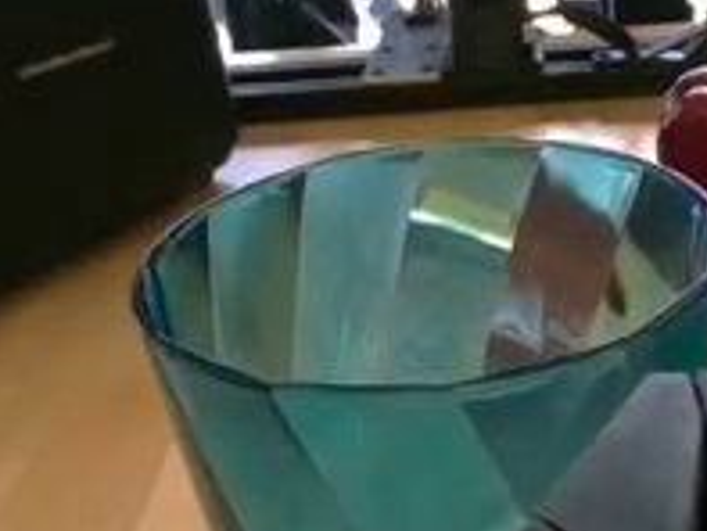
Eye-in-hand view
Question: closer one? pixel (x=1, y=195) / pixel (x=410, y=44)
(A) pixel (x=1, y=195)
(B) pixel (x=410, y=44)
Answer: A

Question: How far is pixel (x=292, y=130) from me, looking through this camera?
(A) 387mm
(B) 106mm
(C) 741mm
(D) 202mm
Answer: C

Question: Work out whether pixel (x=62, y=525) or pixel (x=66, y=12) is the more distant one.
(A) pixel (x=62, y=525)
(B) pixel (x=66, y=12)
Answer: B

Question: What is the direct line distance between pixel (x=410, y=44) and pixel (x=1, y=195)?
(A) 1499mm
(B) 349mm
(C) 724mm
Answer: B

